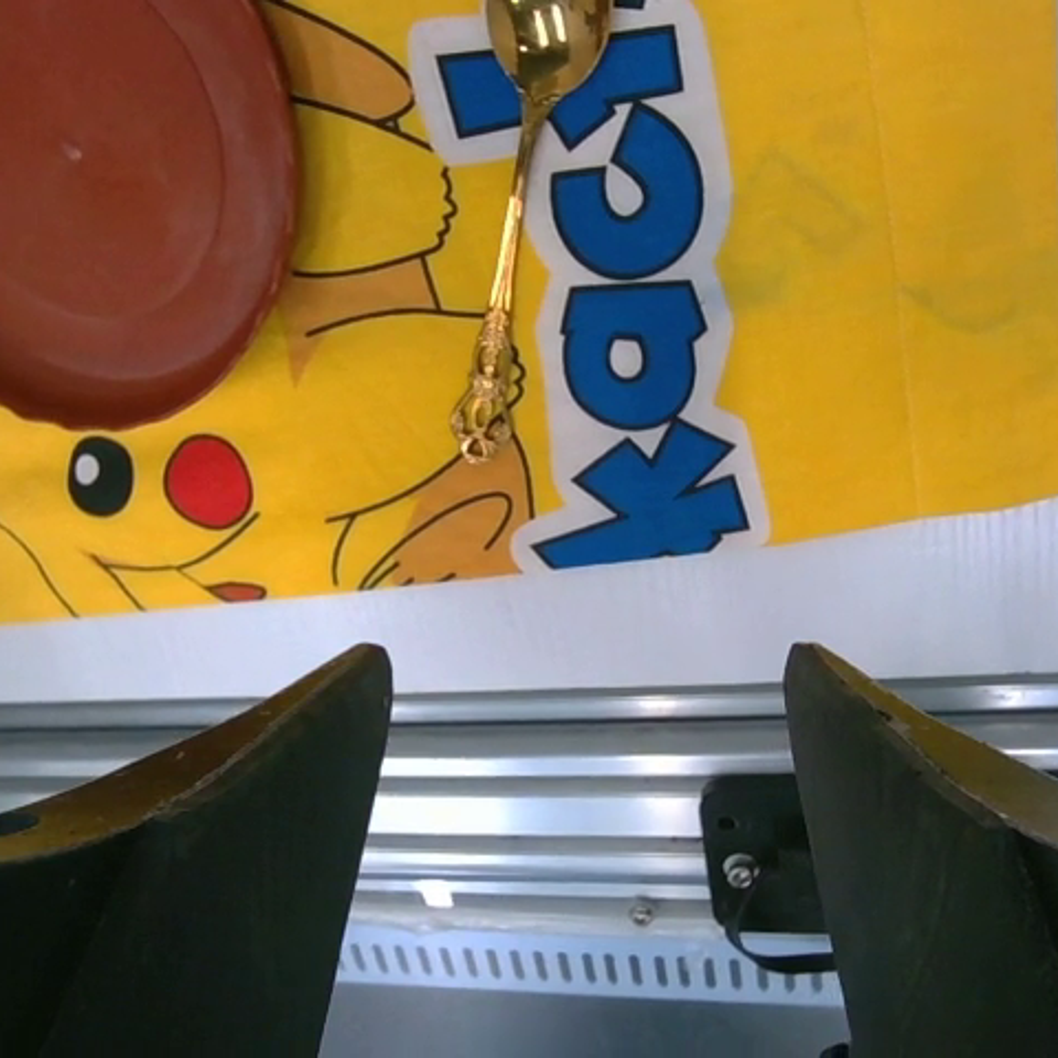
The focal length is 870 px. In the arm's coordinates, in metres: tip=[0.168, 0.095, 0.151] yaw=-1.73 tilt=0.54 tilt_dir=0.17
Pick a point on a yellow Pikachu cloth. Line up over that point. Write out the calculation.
Yellow Pikachu cloth: at (794, 287)
Where the gripper would land: (671, 447)
Gap right in the picture ≈ 0.034 m
Gap up in the picture ≈ 0.051 m
Picture right, in the arm's axes = (cos(yaw), sin(yaw)) = (cos(-1.73), sin(-1.73)) = (-0.159, -0.987)
Picture up, in the arm's axes = (-sin(yaw), cos(yaw)) = (0.987, -0.159)
Move = gap right × picture right + gap up × picture up = 0.034 × (-0.159, -0.987) + 0.051 × (0.987, -0.159) = (0.045, -0.042) m
Target = tip + move = (0.168, 0.095) + (0.045, -0.042) = (0.213, 0.053) m
Distance to move = √(0.045² + (-0.042)²) = 0.062 m
Already lined up (within 0.02 m)? 0.062 ≥ 0.02, so no
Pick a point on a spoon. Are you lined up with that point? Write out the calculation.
Spoon: at (549, 42)
Where the gripper would land: (671, 447)
Gap right in the picture ≈ -0.034 m
Gap up in the picture ≈ 0.112 m
Picture right, in the arm's axes = (cos(yaw), sin(yaw)) = (cos(-1.73), sin(-1.73)) = (-0.159, -0.987)
Picture up, in the arm's axes = (-sin(yaw), cos(yaw)) = (0.987, -0.159)
Move = gap right × picture right + gap up × picture up = -0.034 × (-0.159, -0.987) + 0.112 × (0.987, -0.159) = (0.116, 0.016) m
Target = tip + move = (0.168, 0.095) + (0.116, 0.016) = (0.284, 0.111) m
Distance to move = √(0.116² + 0.016²) = 0.117 m
Lined up (within 0.02 m)? 0.117 ≥ 0.02, so no
